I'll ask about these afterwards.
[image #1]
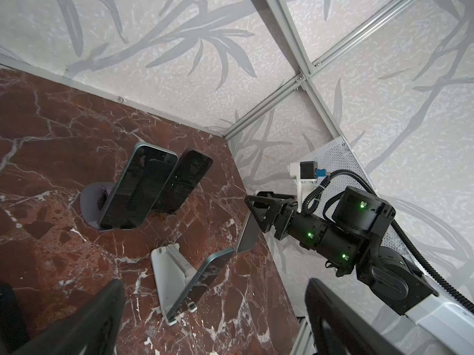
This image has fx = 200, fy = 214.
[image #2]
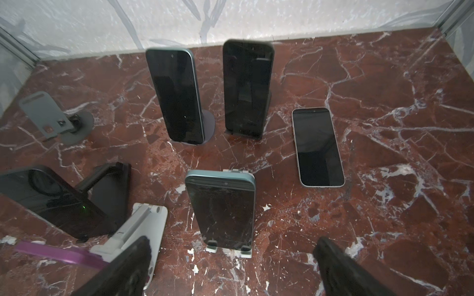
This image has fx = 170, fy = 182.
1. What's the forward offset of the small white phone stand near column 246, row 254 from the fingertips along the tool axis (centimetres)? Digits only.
8.8
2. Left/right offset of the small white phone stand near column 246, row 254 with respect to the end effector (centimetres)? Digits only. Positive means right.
2.4
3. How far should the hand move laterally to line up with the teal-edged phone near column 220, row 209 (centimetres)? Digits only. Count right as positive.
-1.0
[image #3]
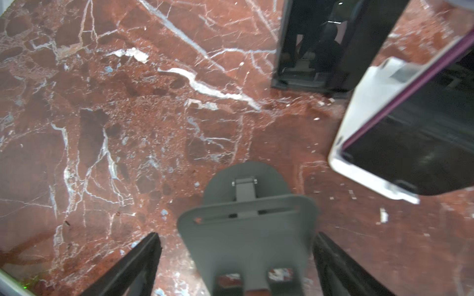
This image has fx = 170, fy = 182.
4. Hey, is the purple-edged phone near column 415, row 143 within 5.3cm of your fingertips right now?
no
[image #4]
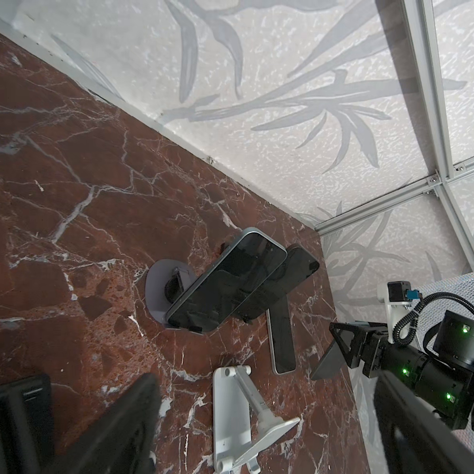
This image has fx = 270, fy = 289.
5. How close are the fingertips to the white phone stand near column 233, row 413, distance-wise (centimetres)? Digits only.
32.4
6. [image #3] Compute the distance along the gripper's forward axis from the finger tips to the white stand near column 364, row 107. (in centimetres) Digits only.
9.5
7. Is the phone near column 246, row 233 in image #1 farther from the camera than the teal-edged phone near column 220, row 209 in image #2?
yes
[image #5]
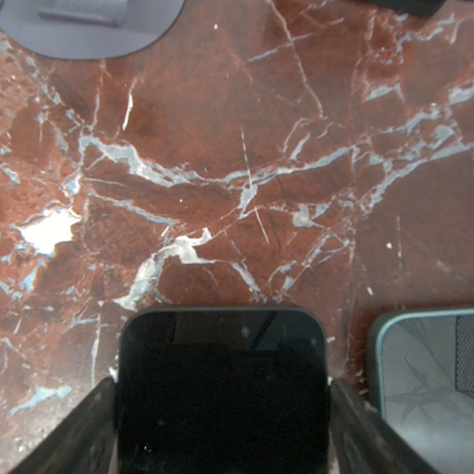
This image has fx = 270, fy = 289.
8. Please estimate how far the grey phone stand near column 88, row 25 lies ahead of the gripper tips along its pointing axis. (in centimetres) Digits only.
7.0
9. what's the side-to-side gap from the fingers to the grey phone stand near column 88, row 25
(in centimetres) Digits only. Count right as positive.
-5.0
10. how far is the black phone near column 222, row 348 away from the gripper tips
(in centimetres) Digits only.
1.5
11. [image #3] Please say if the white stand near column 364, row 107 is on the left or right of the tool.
right
